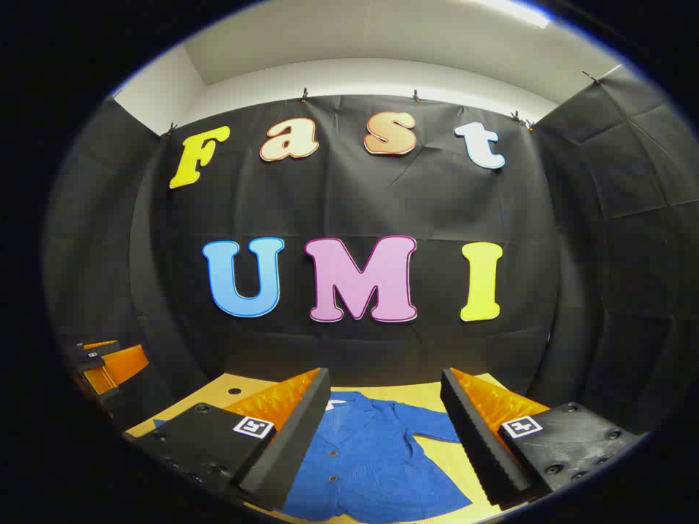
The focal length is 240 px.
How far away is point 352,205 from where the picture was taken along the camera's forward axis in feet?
2.520

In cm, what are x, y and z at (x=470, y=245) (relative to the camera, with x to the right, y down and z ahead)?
(43.2, -7.0, 75.3)

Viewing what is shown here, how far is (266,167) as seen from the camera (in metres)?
0.811

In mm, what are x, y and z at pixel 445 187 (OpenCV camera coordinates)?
(349, -322, 779)

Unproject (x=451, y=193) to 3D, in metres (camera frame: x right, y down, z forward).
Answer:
(0.370, -0.296, 0.775)

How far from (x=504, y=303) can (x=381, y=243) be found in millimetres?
553

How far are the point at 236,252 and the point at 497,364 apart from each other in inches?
45.41

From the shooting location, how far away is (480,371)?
75.5cm

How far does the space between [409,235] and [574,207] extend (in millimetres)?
813

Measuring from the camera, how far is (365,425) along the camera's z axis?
469 mm

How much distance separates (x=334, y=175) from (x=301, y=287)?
1.508 ft

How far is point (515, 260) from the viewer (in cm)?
75.1

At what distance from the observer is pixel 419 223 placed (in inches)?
30.10

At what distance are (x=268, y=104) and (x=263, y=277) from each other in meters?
0.900

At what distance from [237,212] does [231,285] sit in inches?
11.80

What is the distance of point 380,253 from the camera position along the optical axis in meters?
0.753

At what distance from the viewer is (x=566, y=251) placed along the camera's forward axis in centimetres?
69.2

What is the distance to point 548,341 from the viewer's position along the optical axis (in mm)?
711

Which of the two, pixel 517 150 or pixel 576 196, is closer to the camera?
pixel 576 196
